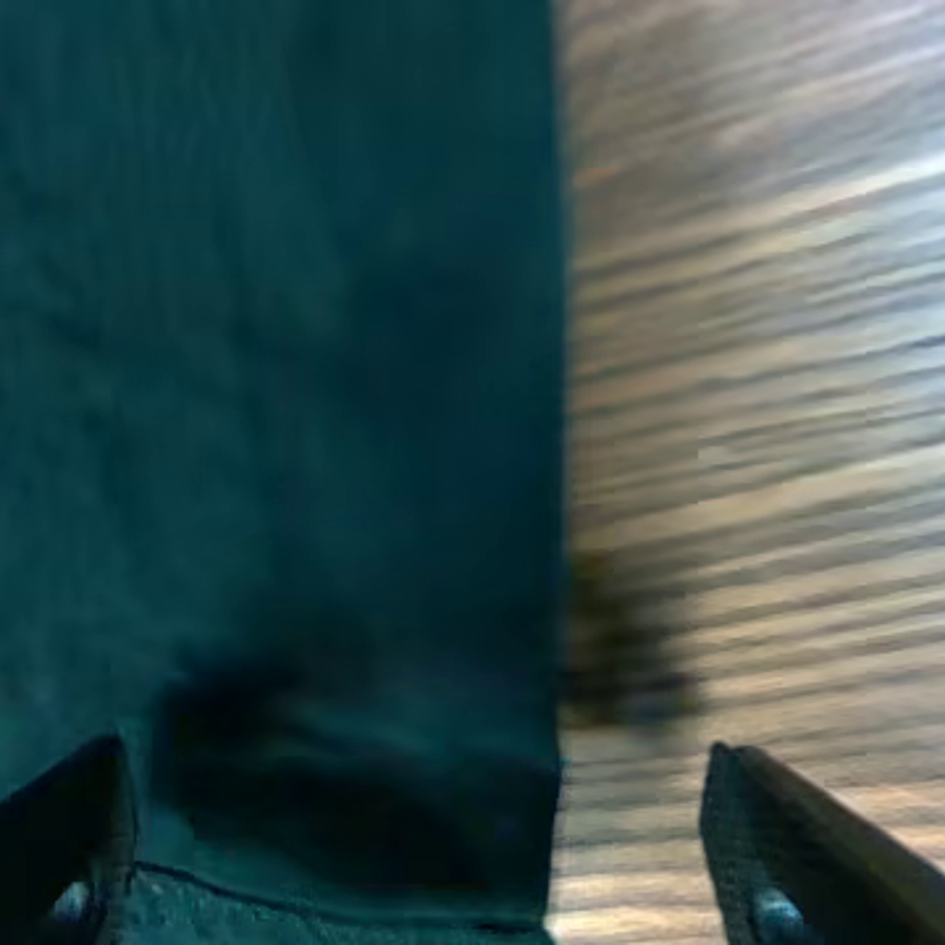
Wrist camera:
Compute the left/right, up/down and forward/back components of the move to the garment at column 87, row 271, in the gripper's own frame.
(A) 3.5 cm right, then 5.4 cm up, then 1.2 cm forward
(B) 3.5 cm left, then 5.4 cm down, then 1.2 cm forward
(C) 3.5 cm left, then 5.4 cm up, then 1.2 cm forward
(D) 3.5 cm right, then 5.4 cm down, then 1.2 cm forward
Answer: (C)
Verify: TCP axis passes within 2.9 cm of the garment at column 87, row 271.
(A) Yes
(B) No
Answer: (B)
